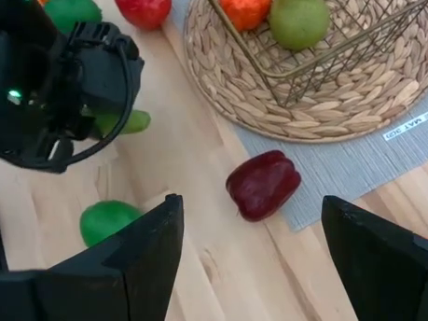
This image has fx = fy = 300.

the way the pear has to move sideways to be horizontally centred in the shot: left.
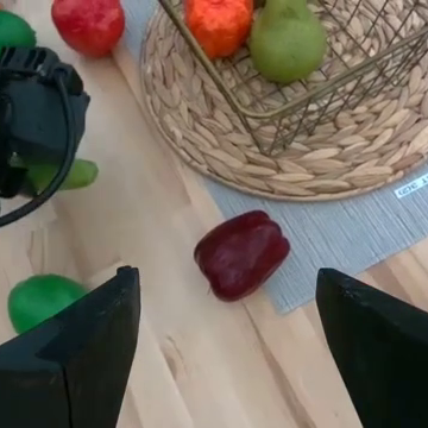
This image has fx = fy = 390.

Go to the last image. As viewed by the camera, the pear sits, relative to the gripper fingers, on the right.
